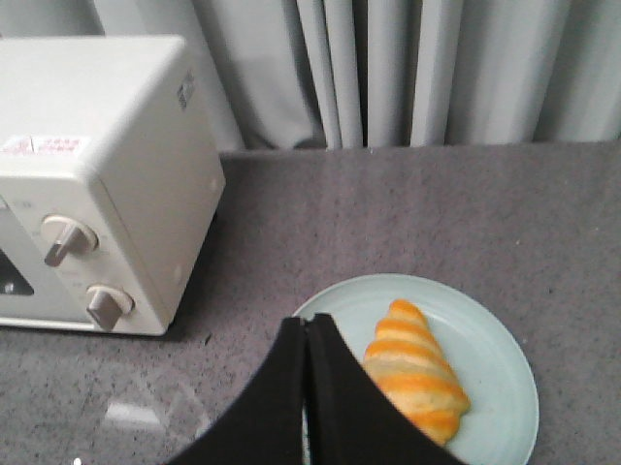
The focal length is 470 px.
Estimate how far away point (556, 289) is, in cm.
44.1
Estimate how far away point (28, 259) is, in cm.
36.4
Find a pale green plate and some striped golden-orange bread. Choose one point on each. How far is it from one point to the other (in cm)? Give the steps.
Pale green plate: at (495, 388), depth ≈ 37.4 cm
Striped golden-orange bread: at (413, 368), depth ≈ 34.1 cm
Difference in the image plane ≈ 7.5 cm
Depth difference = 37.4 - 34.1 = 3.3 cm
Distance = sqrt(difference in the image plane^2 + depth difference^2) = sqrt(7.5^2 + 3.3^2) = 8.2 cm
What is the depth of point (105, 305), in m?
0.362
